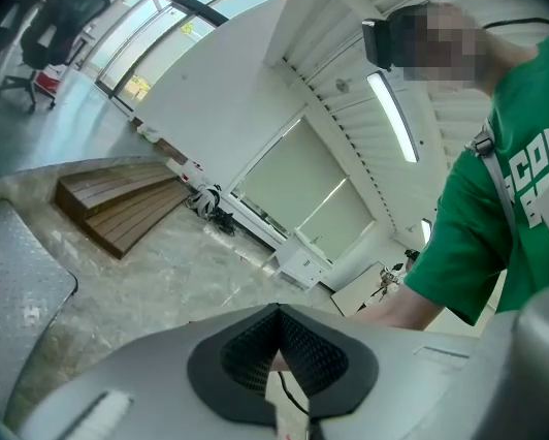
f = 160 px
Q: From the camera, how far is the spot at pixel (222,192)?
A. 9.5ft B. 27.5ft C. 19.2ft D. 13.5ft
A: A. 9.5ft
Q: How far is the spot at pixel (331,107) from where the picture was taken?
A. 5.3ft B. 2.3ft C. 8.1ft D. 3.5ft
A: C. 8.1ft
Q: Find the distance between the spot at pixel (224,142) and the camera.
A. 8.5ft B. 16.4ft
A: A. 8.5ft
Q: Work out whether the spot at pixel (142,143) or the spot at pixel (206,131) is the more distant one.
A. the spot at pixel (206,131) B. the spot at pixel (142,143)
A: A. the spot at pixel (206,131)
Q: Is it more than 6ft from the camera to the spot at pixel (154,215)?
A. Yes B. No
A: B. No
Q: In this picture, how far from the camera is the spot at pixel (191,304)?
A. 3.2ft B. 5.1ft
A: A. 3.2ft
